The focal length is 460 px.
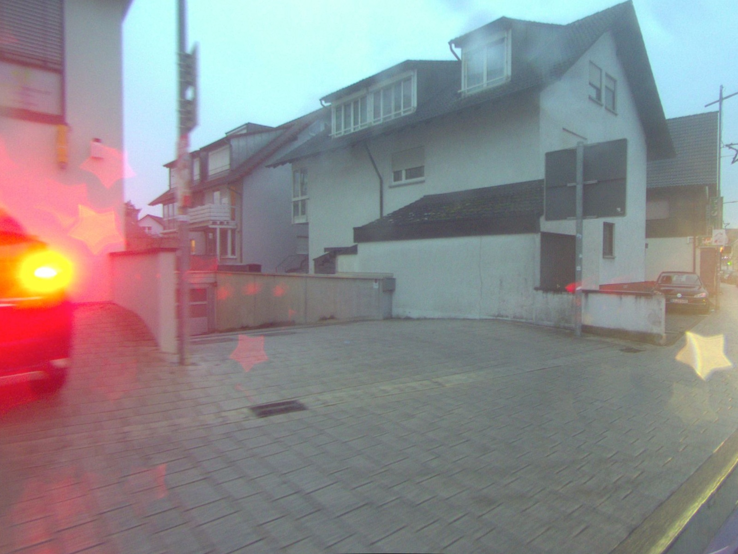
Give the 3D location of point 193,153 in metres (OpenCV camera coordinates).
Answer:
(-2.17, -1.48, 5.78)

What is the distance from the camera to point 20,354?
3.87m

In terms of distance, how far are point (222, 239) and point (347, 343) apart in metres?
23.8

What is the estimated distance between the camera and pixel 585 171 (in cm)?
938

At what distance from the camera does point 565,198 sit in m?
9.77

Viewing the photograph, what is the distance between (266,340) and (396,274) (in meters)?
6.41

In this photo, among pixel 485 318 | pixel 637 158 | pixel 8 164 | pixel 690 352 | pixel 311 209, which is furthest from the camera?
pixel 311 209

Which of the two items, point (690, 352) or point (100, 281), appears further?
point (100, 281)

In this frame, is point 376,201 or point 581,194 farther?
point 376,201

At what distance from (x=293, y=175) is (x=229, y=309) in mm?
7574

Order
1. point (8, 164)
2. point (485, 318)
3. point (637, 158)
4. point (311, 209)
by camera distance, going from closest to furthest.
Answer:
point (8, 164) < point (485, 318) < point (637, 158) < point (311, 209)

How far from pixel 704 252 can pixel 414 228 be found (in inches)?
858

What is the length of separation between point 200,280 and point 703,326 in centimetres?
2022

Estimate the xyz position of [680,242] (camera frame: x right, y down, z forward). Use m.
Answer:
(18.48, -1.95, 26.27)

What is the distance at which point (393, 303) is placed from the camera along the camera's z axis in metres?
14.1

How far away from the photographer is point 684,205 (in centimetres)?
2604

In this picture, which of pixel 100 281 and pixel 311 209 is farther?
pixel 311 209

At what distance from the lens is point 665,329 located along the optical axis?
10.5 metres

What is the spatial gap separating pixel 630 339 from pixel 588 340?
1.16 metres

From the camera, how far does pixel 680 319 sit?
12712 millimetres

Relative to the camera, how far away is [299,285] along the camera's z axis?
17.4 m

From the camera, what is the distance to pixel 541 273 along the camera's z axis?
10.8 meters

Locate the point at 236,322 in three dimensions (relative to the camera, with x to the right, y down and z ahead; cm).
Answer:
(-605, 202, 2141)
